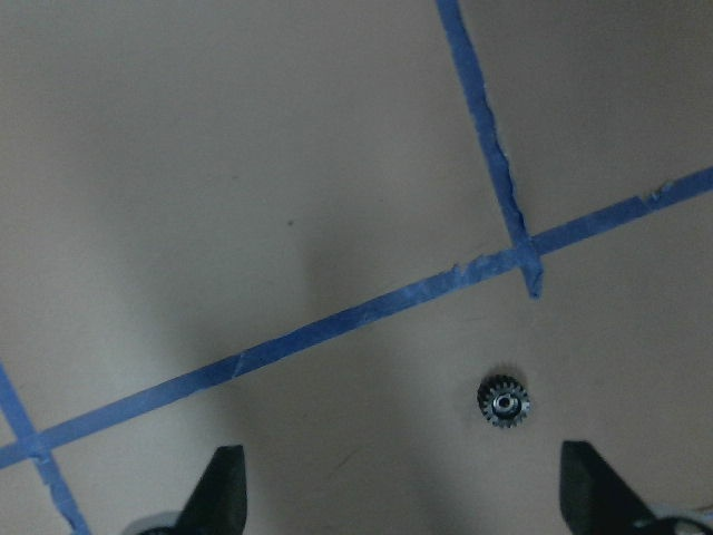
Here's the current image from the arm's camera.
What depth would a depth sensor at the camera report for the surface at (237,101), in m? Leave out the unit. 0.220
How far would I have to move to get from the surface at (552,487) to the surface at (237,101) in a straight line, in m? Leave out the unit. 0.229
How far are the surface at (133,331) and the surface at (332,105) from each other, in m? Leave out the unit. 0.134
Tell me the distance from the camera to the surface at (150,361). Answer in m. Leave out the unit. 0.236
